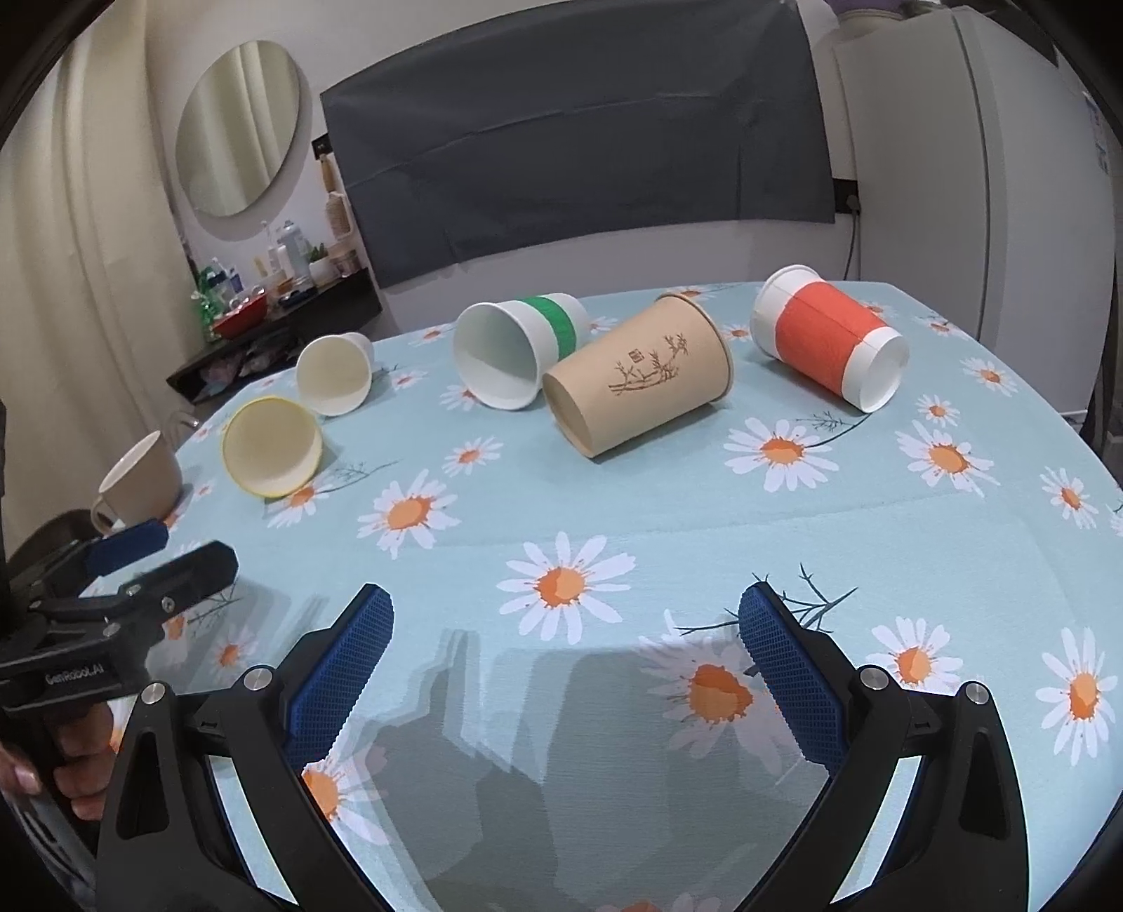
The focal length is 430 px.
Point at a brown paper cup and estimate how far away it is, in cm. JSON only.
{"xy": [665, 362], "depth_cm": 20.3}
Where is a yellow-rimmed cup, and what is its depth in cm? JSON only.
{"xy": [271, 441], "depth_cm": 26.6}
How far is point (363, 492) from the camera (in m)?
0.251
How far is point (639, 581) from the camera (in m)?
0.163
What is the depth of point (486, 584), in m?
0.177
